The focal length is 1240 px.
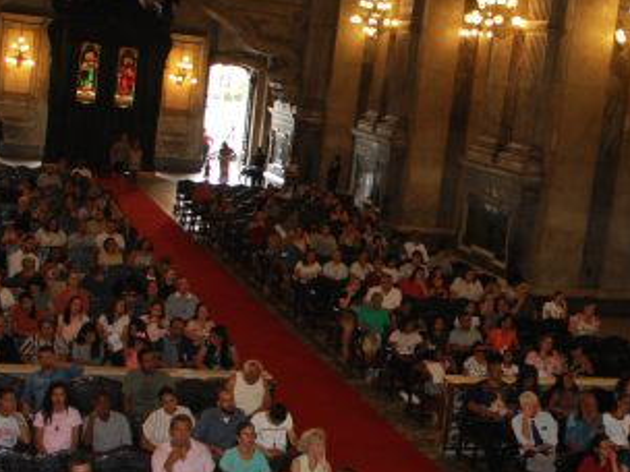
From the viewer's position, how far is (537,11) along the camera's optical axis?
20963mm

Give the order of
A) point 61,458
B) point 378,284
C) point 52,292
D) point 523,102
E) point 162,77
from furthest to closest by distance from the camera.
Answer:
point 162,77, point 523,102, point 378,284, point 52,292, point 61,458

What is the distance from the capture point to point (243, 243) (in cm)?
2280

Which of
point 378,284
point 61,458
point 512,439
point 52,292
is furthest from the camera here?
point 378,284

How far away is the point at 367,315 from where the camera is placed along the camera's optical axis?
1661cm

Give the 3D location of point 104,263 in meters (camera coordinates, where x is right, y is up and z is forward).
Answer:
(-2.76, -0.37, 16.79)

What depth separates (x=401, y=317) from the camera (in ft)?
52.1

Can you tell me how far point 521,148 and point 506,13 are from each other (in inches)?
98.1

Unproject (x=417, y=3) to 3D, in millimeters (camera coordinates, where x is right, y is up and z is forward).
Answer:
(2211, 5015, 26690)

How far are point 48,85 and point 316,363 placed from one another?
22240mm

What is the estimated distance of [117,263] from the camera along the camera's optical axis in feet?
55.1

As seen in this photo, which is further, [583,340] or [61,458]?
[583,340]

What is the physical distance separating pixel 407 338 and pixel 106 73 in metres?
23.8

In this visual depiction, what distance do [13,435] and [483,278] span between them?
36.1ft

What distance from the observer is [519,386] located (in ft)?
42.7

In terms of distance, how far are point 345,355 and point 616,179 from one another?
6.79 m

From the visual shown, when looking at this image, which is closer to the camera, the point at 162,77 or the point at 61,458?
the point at 61,458

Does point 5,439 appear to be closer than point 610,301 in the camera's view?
Yes

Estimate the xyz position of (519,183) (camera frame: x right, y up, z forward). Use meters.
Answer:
(3.49, 0.90, 21.03)

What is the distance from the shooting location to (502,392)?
12902 millimetres

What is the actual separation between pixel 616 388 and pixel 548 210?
811 centimetres

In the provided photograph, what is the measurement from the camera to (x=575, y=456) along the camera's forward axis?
11147 millimetres

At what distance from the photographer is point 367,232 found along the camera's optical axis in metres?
22.9
